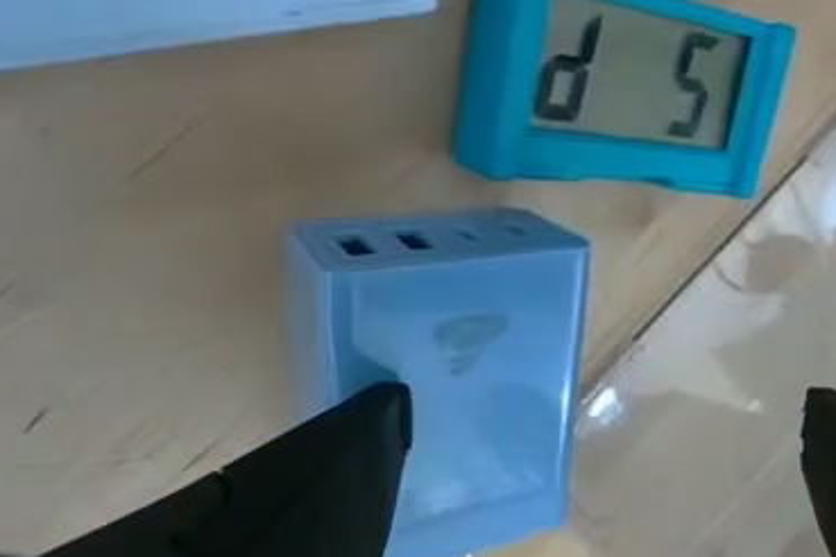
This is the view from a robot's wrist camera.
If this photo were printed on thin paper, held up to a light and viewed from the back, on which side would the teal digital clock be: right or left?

left

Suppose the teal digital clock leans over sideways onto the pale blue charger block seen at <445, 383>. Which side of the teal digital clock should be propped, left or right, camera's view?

left

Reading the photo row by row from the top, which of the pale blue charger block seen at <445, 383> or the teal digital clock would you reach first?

the teal digital clock

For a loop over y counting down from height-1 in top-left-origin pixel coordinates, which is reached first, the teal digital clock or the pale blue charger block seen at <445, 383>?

the pale blue charger block

